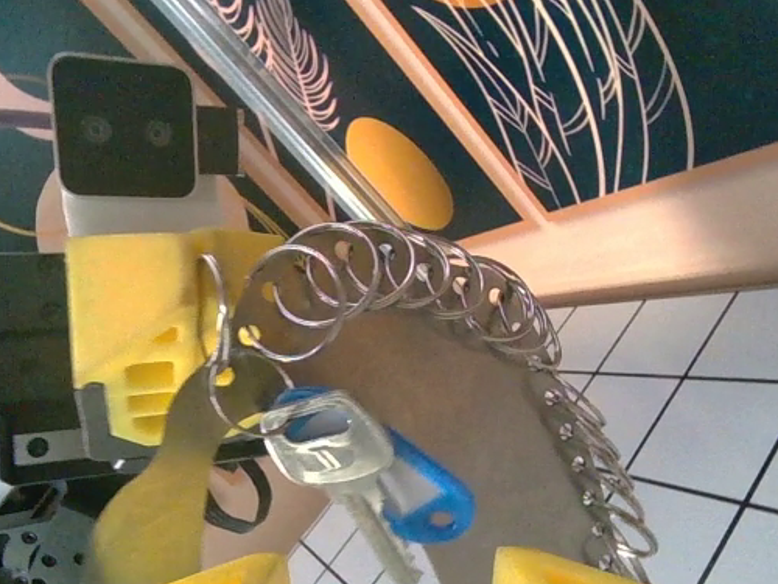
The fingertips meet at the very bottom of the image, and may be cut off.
gripper approach distance the small blue-headed key at pixel (x=406, y=486) (centimetres)	4
